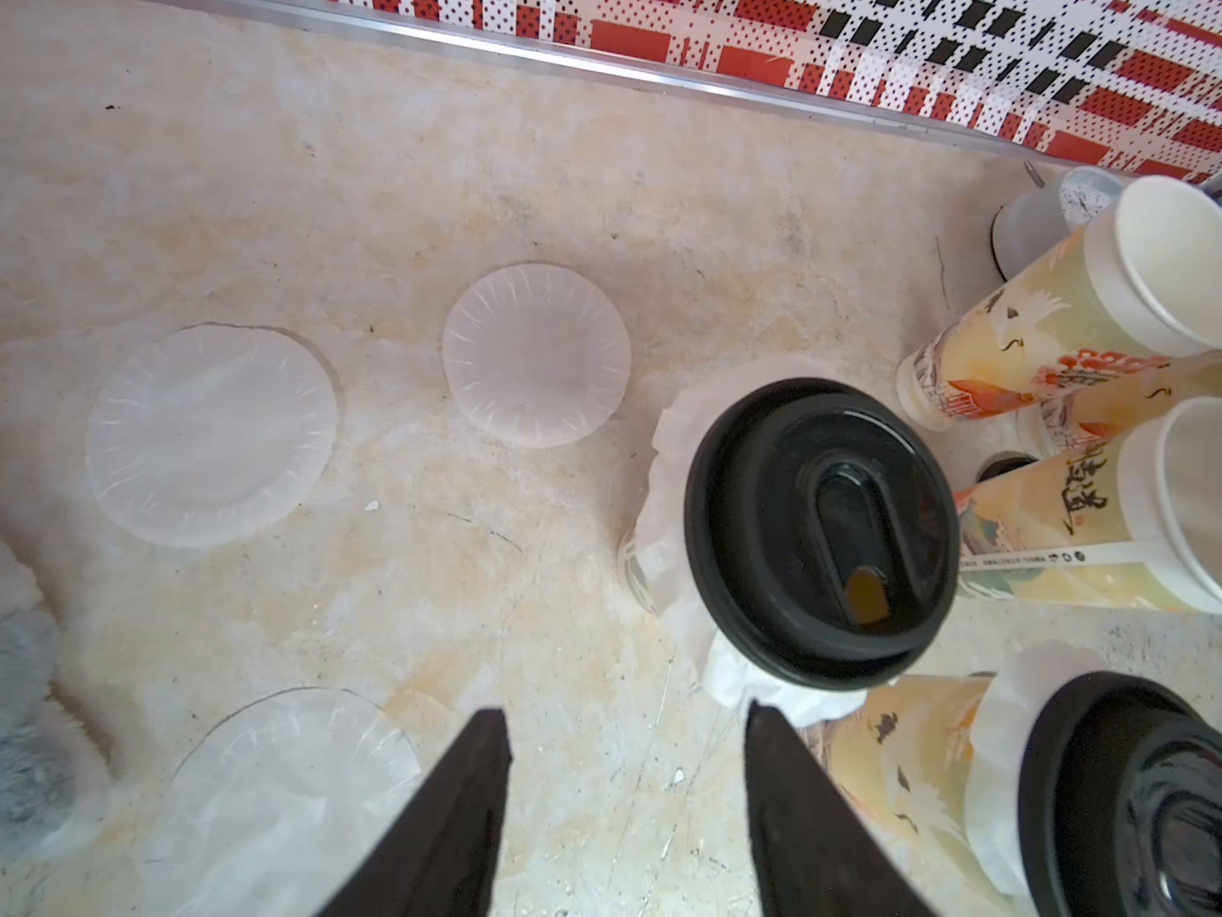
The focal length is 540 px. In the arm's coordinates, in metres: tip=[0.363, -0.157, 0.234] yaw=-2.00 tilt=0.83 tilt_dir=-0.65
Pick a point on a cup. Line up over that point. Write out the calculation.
Cup: pixel (1145, 291)
Where the gripper would land: (531, 667)
Offset right in the image: about 0.253 m
Offset up in the image: about 0.151 m
Image right, in the arm's axes = (cos(yaw), sin(yaw)) = (cos(-2.00), sin(-2.00)) = (-0.416, -0.909)
Image up, in the arm's axes = (-sin(yaw), cos(yaw)) = (0.909, -0.416)
Move = offset right * image right + offset up * image up = 0.253 * (-0.416, -0.909) + 0.151 * (0.909, -0.416) = (0.032, -0.293) m
New position = tip + move = (0.363, -0.157) + (0.032, -0.293) = (0.395, -0.450) m
Distance to move = sqrt(0.032^2 + (-0.293)^2) = 0.295 m
Lined up before the move (within 0.02 m)? 0.295 >= 0.02, so no
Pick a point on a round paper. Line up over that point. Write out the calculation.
Round paper: pixel (212, 428)
Where the gripper would land: (531, 667)
Offset right in the image: about -0.178 m
Offset up in the image: about 0.117 m
Image right, in the arm's axes = (cos(yaw), sin(yaw)) = (cos(-2.00), sin(-2.00)) = (-0.416, -0.909)
Image up, in the arm's axes = (-sin(yaw), cos(yaw)) = (0.909, -0.416)
Move = offset right * image right + offset up * image up = -0.178 * (-0.416, -0.909) + 0.117 * (0.909, -0.416) = (0.180, 0.113) m
New position = tip + move = (0.363, -0.157) + (0.180, 0.113) = (0.543, -0.044) m
Distance to move = sqrt(0.180^2 + 0.113^2) = 0.213 m
Lined up before the move (within 0.02 m)? 0.213 >= 0.02, so no
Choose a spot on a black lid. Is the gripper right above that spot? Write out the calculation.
Black lid: pixel (820, 511)
Where the gripper would land: (531, 667)
Offset right in the image: about 0.067 m
Offset up in the image: about 0.047 m
Image right, in the arm's axes = (cos(yaw), sin(yaw)) = (cos(-2.00), sin(-2.00)) = (-0.416, -0.909)
Image up, in the arm's axes = (-sin(yaw), cos(yaw)) = (0.909, -0.416)
Move = offset right * image right + offset up * image up = 0.067 * (-0.416, -0.909) + 0.047 * (0.909, -0.416) = (0.015, -0.080) m
New position = tip + move = (0.363, -0.157) + (0.015, -0.080) = (0.378, -0.237) m
Distance to move = sqrt(0.015^2 + (-0.080)^2) = 0.081 m
Lined up (within 0.02 m)? 0.081 >= 0.02, so no
